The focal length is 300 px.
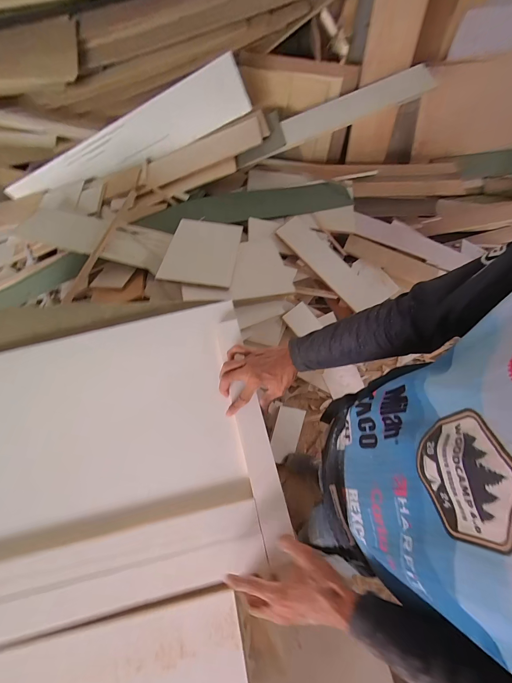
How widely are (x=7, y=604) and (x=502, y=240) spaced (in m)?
2.232

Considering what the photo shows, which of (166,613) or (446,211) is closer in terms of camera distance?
(166,613)

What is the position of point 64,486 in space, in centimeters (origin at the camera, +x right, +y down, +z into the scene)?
(-35.4, 27.1, 55.2)

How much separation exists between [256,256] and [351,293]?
1.623ft

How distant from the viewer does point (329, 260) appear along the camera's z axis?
1357 mm

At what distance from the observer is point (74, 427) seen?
616 millimetres

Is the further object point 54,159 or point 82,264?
point 54,159

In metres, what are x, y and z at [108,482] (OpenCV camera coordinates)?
(-0.276, 0.265, 0.555)

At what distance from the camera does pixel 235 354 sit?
0.582m

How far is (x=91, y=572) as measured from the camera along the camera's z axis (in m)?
0.466

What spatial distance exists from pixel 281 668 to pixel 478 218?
196.6cm

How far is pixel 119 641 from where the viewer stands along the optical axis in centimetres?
44.1

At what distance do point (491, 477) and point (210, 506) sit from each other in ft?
1.354

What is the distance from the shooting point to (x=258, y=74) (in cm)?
152.2

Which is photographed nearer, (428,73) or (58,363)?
(58,363)

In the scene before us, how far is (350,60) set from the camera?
1436mm

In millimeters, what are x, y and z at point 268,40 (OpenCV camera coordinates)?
(63, -1420, 1472)

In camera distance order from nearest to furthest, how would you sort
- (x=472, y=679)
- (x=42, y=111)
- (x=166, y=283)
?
(x=472, y=679) < (x=166, y=283) < (x=42, y=111)

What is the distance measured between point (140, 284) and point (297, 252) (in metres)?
0.681

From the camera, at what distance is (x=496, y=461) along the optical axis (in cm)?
22.3

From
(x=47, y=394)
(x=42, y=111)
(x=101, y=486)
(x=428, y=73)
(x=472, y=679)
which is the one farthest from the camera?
(x=42, y=111)

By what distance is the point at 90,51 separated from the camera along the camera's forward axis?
165.7 centimetres

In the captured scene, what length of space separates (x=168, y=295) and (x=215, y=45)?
143.1 cm
